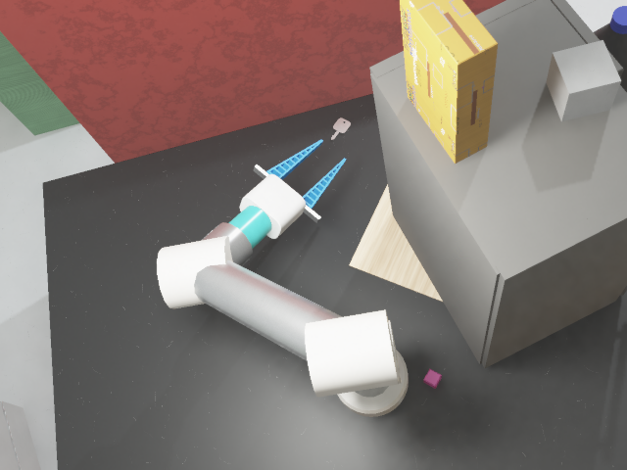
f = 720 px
What's the straight distance from pixel (448, 134) over to the cube at (582, 80)?
(A) 429 millimeters
(B) 140 millimeters
(C) 245 millimeters

B

When you look at this photo, can you tell me which of the two, pixel (33, 34) or the cube at (582, 80), is positioned farther away from the camera that took it?
(A) the cube at (582, 80)
(B) pixel (33, 34)

B

Which has the larger distance to the camera, pixel (532, 109) or the box at (450, 71)?
(A) pixel (532, 109)
(B) the box at (450, 71)

A

What's the z-distance of pixel (450, 467) from the camera?
(A) 3021 millimeters
(B) 1731 millimeters
(C) 991 millimeters

C

How far off is pixel (448, 134) from whoever took this picture?
(A) 1308 millimeters
(B) 715 millimeters

B

Measure the box at (450, 71) to pixel (160, 96), straight line.
(A) 2300 millimeters
(B) 10727 millimeters
(C) 4968 millimeters
(D) 1065 millimeters

D

